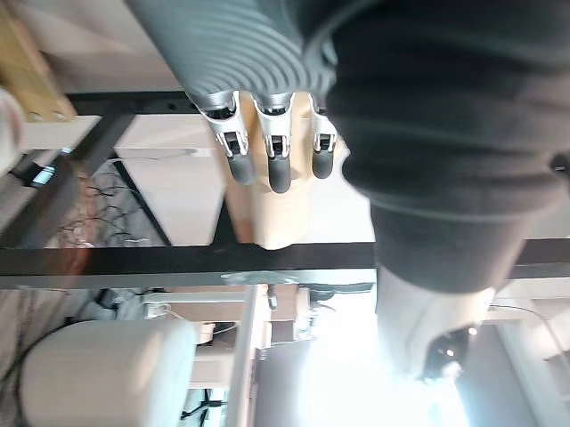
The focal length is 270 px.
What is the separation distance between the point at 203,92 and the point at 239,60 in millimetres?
20

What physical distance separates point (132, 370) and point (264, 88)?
90.8 cm

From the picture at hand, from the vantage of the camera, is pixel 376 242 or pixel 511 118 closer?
pixel 511 118

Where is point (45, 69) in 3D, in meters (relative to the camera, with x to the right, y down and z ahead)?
(-0.289, -0.174, 0.309)

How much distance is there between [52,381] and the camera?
730 mm

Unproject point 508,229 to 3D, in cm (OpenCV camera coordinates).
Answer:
(4.5, 0.2, 5.7)

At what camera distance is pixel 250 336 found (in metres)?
0.857

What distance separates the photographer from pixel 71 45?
312 millimetres

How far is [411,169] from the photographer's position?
57 mm

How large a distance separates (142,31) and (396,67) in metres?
0.366

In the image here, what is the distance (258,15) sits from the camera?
0.053 metres

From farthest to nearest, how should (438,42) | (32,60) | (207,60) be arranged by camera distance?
(32,60) → (207,60) → (438,42)

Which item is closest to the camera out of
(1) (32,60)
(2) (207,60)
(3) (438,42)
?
(3) (438,42)

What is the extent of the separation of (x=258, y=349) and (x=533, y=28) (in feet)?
3.389

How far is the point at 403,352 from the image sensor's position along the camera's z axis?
73mm

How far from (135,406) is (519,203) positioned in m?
0.955

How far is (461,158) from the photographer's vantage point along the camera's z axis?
53 mm

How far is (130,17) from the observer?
11.38 inches

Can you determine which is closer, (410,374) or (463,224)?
(463,224)

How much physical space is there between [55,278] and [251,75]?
18.1 cm

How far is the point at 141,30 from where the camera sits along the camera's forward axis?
0.301 meters

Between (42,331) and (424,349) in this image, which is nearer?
(424,349)

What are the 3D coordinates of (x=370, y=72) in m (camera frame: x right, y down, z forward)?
(0.014, -0.027, 0.050)
